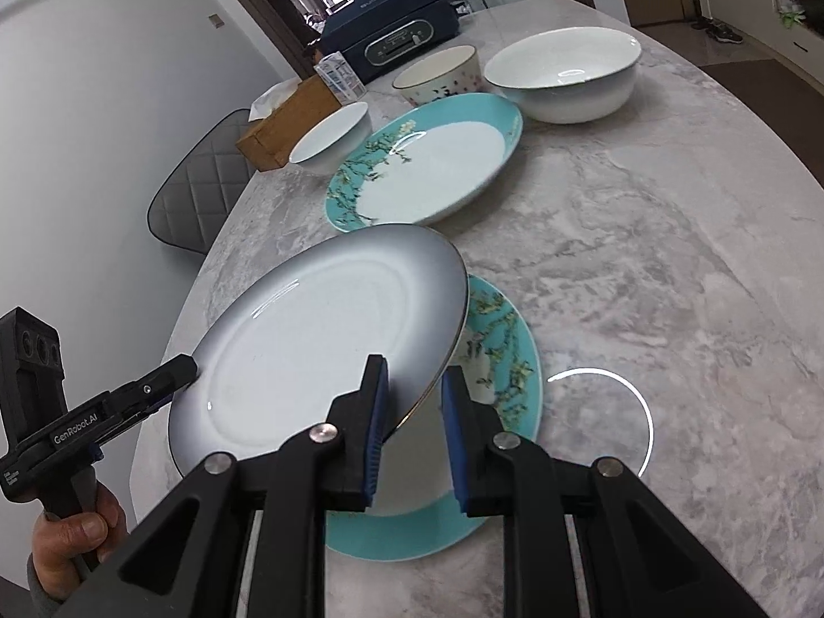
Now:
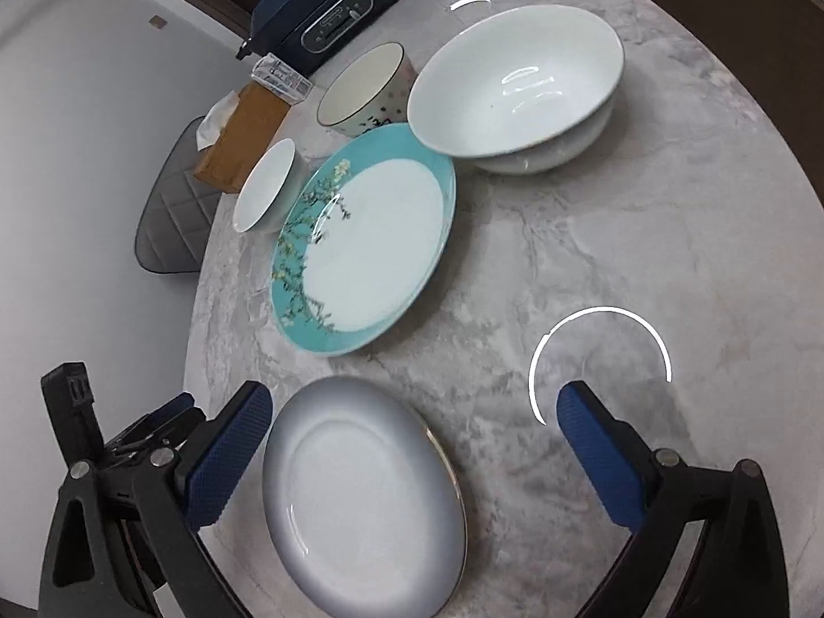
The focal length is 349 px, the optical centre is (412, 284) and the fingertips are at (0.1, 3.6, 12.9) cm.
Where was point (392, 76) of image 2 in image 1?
[466, 61]
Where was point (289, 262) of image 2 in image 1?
[345, 189]
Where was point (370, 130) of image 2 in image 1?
[439, 99]
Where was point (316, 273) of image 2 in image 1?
[370, 200]
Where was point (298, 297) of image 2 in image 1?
[351, 213]
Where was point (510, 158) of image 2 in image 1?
[567, 94]
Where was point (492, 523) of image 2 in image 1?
[570, 377]
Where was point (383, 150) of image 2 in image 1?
[449, 115]
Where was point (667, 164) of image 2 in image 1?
[673, 124]
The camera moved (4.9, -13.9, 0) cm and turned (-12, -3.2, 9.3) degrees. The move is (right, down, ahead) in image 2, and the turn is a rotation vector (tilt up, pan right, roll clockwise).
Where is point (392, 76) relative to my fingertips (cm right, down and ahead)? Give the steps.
In image 1: (466, 61)
Lens distortion: too large to triangulate
Depth by eye: about 26.4 cm
Right of the camera: about -1.7 cm
Down from the camera: about -18.0 cm
From the fingertips = (right, down, depth) - fingertips = (-1.7, -18.0, 26.4) - (0.1, 3.6, 12.9) = (-1.8, -21.6, 13.5) cm
Would the fingertips close on that exact spot? no
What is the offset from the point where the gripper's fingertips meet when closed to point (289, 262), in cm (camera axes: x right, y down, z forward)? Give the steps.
In image 1: (345, 189)
Lens distortion: small
Without the rotation = (345, 189) rotated by (12, 3.2, -9.3) degrees = (339, 118)
Parallax in y = 118 - 262 = -144 px
Pixels from centre = 118 - 284 = -166 px
Depth = (focal length * move down - pixels from centre * move ahead) / parallax = (349 * (-13.9) - (-166) * 0) / (-144) = (-4851.1 - 0) / (-144) = -4851.1 / (-144) = 33.7 cm
Right of the camera: about -12.4 cm
Down from the camera: about -2.2 cm
From the fingertips = (right, down, depth) - fingertips = (-12.4, -2.2, 33.7) - (0.1, 3.6, 12.9) = (-12.5, -5.8, 20.8) cm
Would the fingertips close on that exact spot? no
